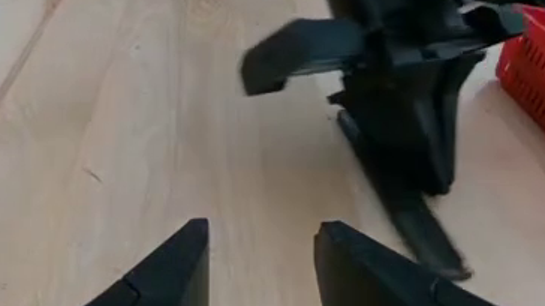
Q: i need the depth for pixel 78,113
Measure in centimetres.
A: roughly 25.2 cm
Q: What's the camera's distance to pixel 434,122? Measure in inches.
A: roughly 10.4 in
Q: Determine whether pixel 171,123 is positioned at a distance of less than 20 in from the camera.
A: yep
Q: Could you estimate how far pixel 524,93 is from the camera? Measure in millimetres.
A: roughly 391 mm
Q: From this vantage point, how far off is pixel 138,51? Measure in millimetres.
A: roughly 318 mm
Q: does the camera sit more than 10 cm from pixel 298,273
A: yep
